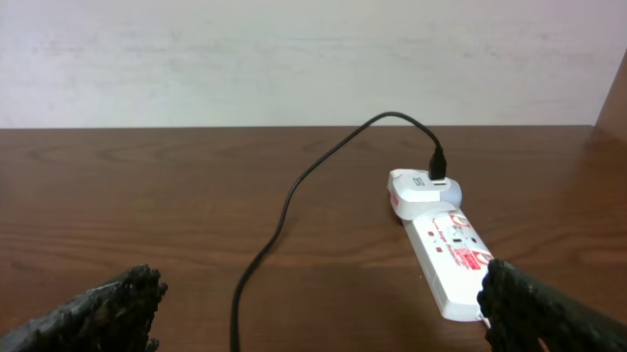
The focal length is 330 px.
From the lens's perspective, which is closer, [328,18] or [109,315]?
[109,315]

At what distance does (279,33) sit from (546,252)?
47.4 cm

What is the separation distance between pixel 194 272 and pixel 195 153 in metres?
0.257

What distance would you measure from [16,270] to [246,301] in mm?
238

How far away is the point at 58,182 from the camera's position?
1.495 feet

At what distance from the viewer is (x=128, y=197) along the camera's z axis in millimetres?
421

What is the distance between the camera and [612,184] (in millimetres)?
445

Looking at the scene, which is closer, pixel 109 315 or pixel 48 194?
pixel 109 315

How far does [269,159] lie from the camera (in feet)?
1.647

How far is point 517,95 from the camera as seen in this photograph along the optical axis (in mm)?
595

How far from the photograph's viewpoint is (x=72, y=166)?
1.621 ft

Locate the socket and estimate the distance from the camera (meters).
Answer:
(449, 252), 0.303 meters

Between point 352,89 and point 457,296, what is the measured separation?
40.9cm

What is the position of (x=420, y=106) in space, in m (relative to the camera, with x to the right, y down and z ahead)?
(0.197, -0.129, 0.602)

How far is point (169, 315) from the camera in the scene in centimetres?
27.4

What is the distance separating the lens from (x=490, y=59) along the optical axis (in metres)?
0.561

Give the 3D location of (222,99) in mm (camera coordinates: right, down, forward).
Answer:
(-162, -138, 584)

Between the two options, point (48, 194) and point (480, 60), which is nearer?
point (48, 194)
